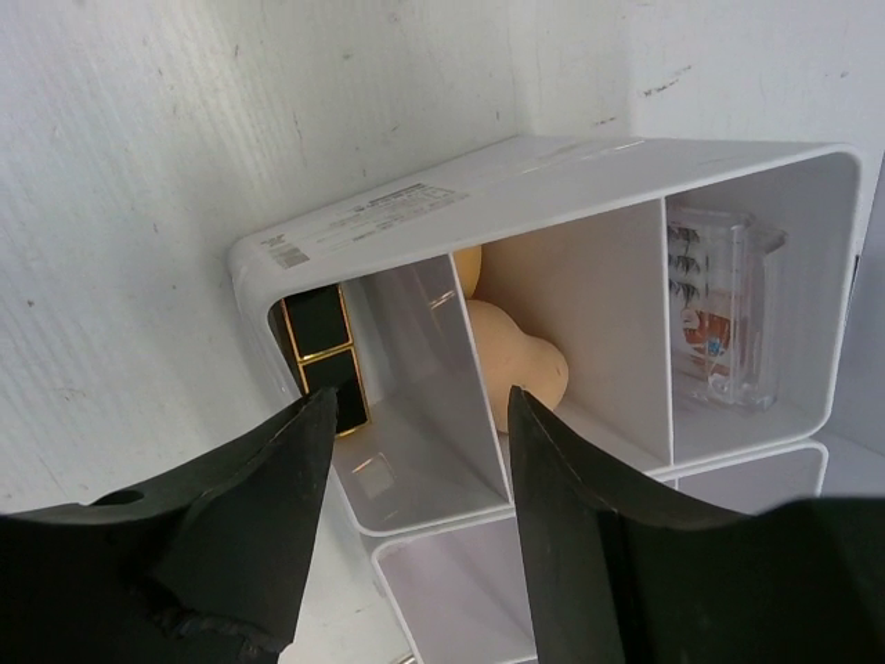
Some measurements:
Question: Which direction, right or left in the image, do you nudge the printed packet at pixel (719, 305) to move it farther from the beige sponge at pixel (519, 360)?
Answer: right

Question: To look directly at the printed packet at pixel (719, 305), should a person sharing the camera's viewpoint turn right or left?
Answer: right

